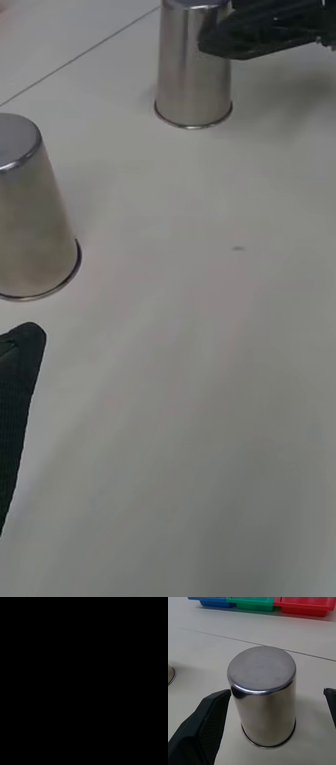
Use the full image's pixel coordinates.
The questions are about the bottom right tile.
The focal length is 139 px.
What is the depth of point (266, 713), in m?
0.10
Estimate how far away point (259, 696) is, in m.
0.08
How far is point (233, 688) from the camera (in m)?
0.09
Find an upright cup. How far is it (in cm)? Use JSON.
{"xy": [263, 696], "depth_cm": 8.4}
